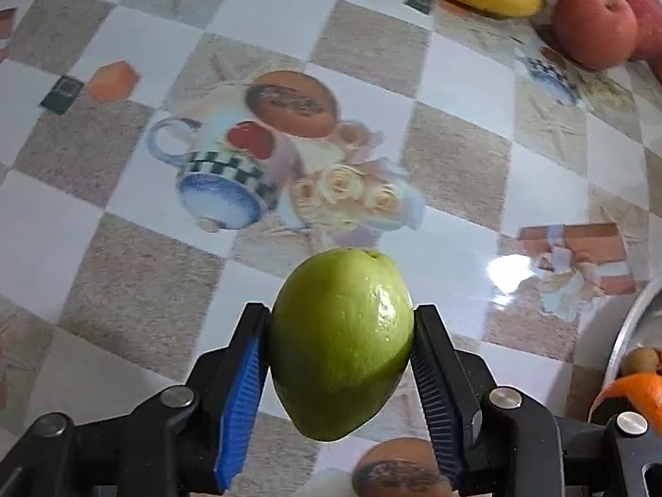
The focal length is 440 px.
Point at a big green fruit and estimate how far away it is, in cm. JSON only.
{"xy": [341, 329], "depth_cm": 9.5}
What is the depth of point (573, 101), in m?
0.286
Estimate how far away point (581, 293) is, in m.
0.229
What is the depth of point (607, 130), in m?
0.286
